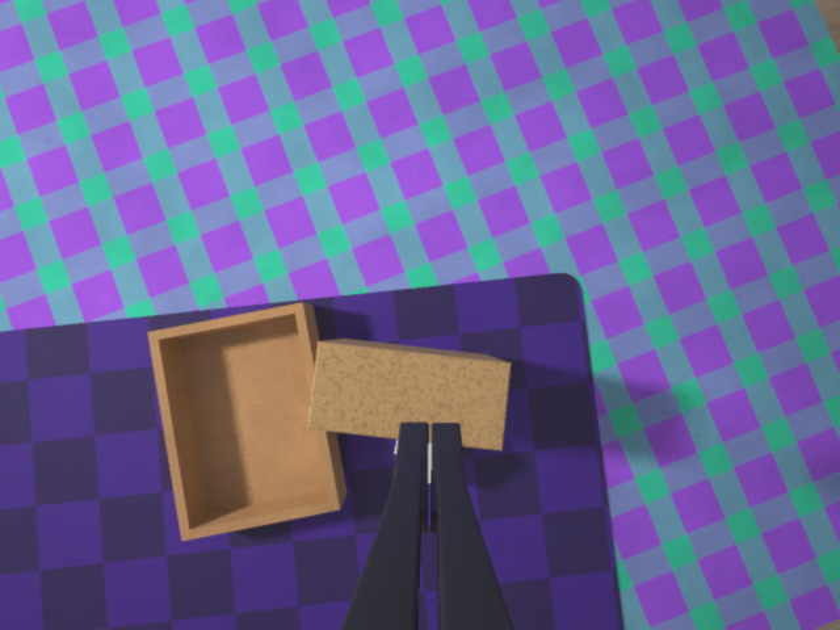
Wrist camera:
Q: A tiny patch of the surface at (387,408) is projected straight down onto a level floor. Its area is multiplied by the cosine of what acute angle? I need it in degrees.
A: 0 degrees
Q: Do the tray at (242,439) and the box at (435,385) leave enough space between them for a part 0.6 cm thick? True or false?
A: false
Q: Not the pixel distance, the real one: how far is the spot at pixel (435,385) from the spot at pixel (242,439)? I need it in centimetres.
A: 15.0 cm
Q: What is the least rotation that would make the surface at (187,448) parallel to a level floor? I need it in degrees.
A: 90 degrees
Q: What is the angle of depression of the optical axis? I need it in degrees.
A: 88 degrees
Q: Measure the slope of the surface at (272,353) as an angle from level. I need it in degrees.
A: 0 degrees
